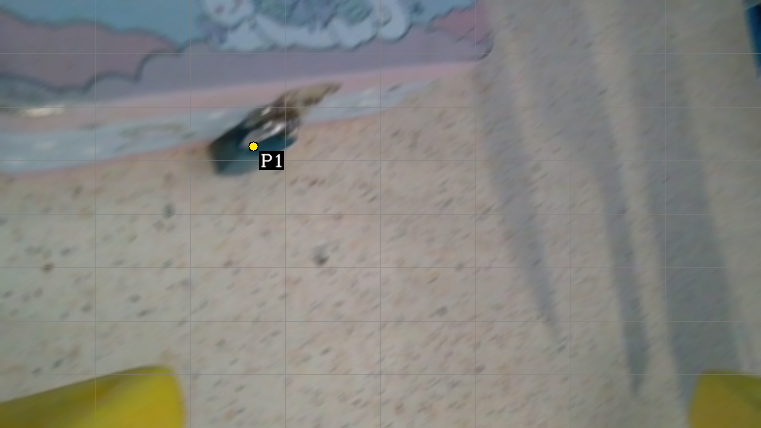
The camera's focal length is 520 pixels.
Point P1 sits nineteen centimetres from the camera.
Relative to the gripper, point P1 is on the left.
